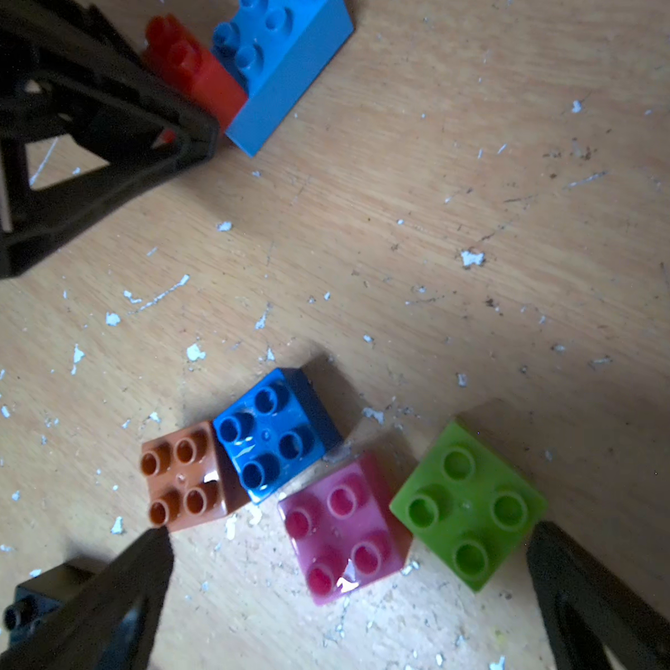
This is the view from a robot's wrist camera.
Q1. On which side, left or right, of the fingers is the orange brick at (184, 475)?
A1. Left.

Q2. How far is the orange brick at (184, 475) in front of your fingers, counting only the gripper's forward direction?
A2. 3.5cm.

